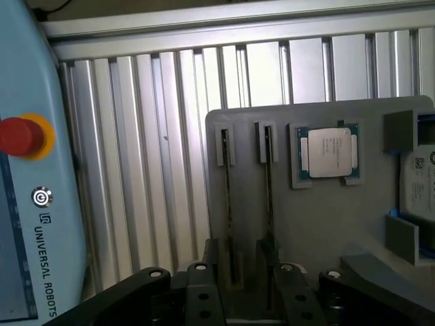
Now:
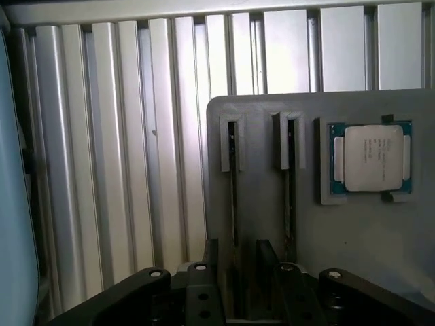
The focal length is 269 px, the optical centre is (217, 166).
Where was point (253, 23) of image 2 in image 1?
[239, 52]
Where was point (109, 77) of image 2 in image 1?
[131, 97]
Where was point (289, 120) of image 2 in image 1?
[265, 127]
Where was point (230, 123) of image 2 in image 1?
[222, 130]
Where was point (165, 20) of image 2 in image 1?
[172, 52]
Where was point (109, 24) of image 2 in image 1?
[129, 57]
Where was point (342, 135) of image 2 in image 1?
[306, 136]
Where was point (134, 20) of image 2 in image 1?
[148, 54]
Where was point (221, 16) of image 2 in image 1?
[214, 48]
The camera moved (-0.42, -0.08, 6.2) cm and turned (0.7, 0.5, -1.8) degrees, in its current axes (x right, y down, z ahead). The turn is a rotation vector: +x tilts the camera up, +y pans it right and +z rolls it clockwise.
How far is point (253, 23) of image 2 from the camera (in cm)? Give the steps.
Same point in image 1: (239, 52)
Lens distortion: small
Corrected for the turn = (239, 52) rotated by (-0.7, -0.5, 1.8) degrees = (240, 57)
Shift in y = 57 − 23 = 34 px
Pixels from centre = 57 − 166 = -109 px
Depth = (focal length × move down − pixels from centre × move ahead) ÷ shift = (269 × (-0.08) − (-109) × 6.2) ÷ 34 = (-21.52 − (-675.8)) ÷ 34 = 654.28 ÷ 34 = 19.2 cm
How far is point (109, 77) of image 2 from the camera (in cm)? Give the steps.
Same point in image 1: (131, 97)
Lens distortion: small
Corrected for the turn = (131, 97) rotated by (-0.7, -0.5, 1.8) degrees = (131, 98)
Shift in x = 131 − 109 = 22 px
Pixels from centre = 131 − 217 = -86 px
Depth = (focal length × move right − pixels from centre × move ahead) ÷ shift = (269 × (-0.42) − (-86) × 6.2) ÷ 22 = (-112.98 − (-533.2)) ÷ 22 = 420.22 ÷ 22 = 19.1 cm
